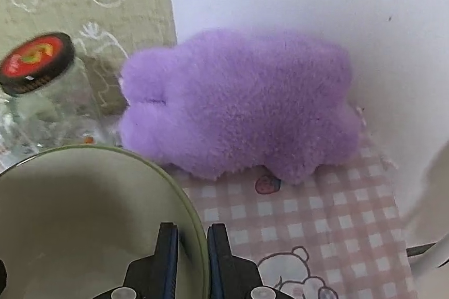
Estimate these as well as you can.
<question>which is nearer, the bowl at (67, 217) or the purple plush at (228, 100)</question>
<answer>The bowl.</answer>
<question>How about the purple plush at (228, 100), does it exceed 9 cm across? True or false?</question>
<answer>True.</answer>
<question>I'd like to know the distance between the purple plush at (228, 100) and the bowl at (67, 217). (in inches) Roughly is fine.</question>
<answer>6 in.</answer>
